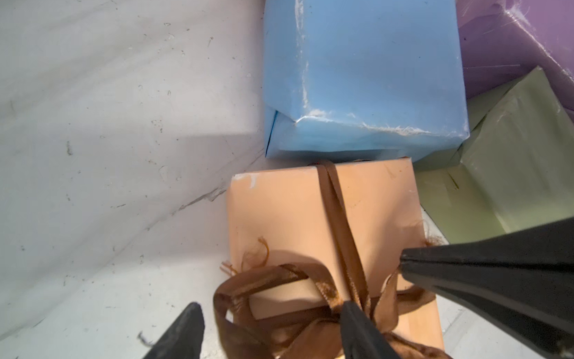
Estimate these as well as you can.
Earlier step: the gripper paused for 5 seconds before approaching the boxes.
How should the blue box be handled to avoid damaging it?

Grip gently, without crushing its sides.

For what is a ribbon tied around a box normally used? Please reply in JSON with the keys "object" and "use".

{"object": "ribbon", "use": "decorating a box or holding it closed"}

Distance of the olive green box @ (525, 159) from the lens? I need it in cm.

19.9 cm

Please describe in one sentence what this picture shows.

A gripper is positioned over a peach-coloured box tied with a brown ribbon, with blue, green and purple boxes beside it on a pale, marked surface.

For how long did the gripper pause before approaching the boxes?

5 seconds

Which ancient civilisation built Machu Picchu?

The Inca civilisation

